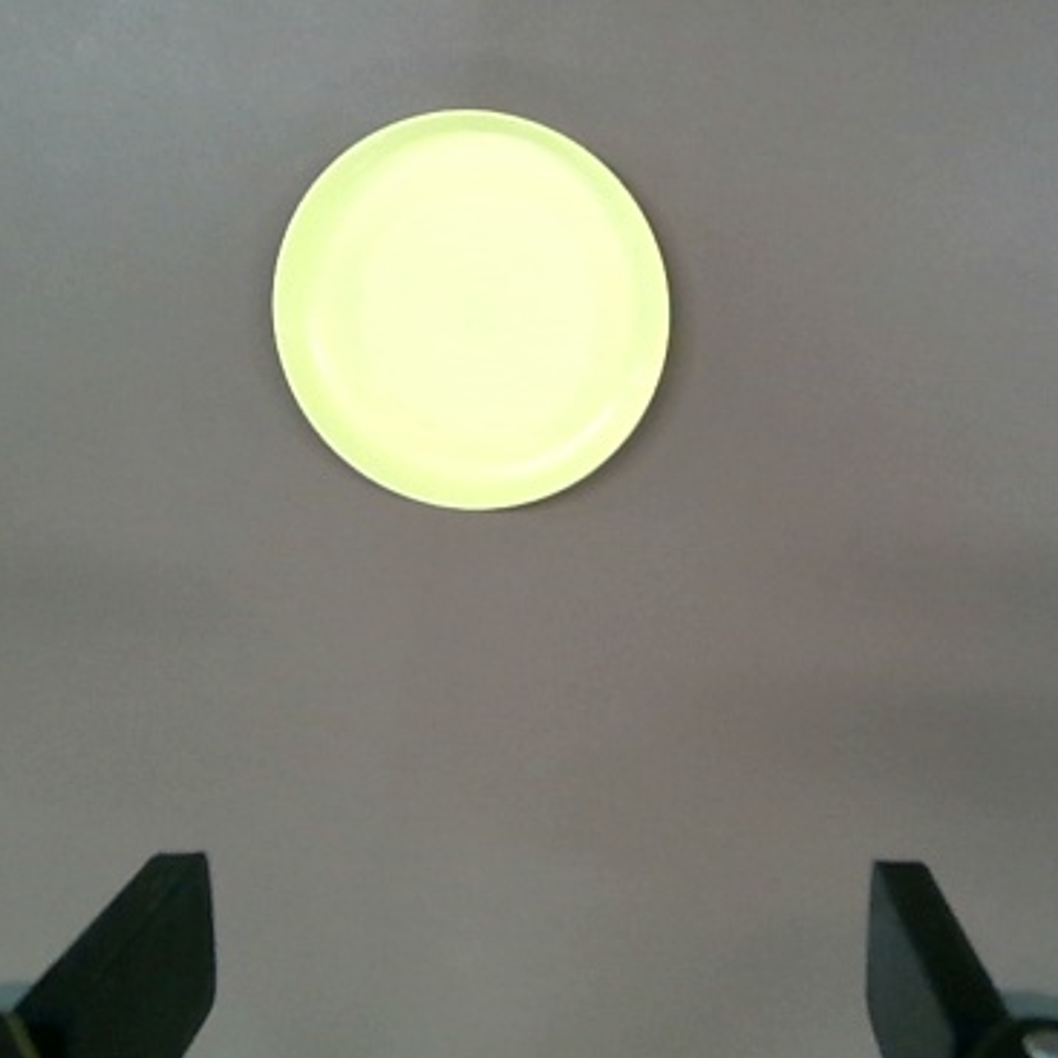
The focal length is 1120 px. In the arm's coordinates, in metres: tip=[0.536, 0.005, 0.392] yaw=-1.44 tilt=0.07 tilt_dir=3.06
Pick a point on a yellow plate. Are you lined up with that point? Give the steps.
Yellow plate: pixel (474, 312)
Where the gripper would land: (608, 460)
Error right in the picture ≈ -0.063 m
Error up in the picture ≈ 0.071 m
Picture right, in the arm's axes = (cos(yaw), sin(yaw)) = (cos(-1.44), sin(-1.44)) = (0.130, -0.991)
Picture up, in the arm's axes = (-sin(yaw), cos(yaw)) = (0.991, 0.130)
Move = error right × picture right + error up × picture up = -0.063 × (0.130, -0.991) + 0.071 × (0.991, 0.130) = (0.062, 0.072) m
Goal = tip + move = (0.536, 0.005) + (0.062, 0.072) = (0.598, 0.077) m
Distance to move = √(0.062² + 0.072²) = 0.095 m
Lined up (within 0.02 m)? 0.095 ≥ 0.02, so no
